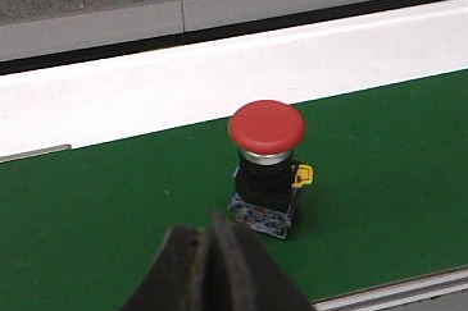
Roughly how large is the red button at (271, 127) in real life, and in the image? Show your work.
Physical size ≈ 3.7 cm
Opposite edges: (230, 127), (304, 127)
Size in pixels = 304 − 230 = 74 px
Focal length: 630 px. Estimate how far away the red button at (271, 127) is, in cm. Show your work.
Distance = focal length × physical size / size in pixels = 630 × 3.7 / 74 = 31.5 cm
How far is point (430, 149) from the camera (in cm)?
39.4
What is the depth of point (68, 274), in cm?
34.6
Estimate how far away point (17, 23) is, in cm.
56.4
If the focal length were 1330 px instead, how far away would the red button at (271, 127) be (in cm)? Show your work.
Distance = focal length × physical size / size in pixels = 1330 × 3.7 / 74 = 66.5 cm
